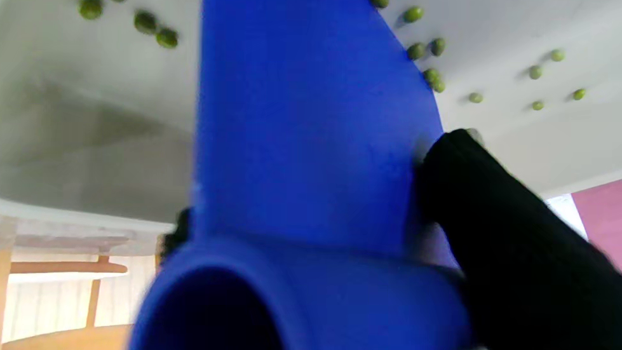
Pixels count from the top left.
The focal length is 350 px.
<question>How far away from the viewer does point (117, 256) sit?</question>
<answer>34.7 cm</answer>
<question>Which sits further from the lens, point (120, 240) or point (600, 108)?</question>
<answer>point (120, 240)</answer>
<question>please estimate depth for point (100, 195)</question>
<answer>13.2 cm</answer>
<question>When you look at this photo, can you tell me which of the two, point (4, 236) or point (106, 323), is positioned farther away from the camera that took it?</question>
<answer>point (106, 323)</answer>
<question>If I'm looking through this camera, how far away is point (141, 206)?</question>
<answer>14.3 cm</answer>
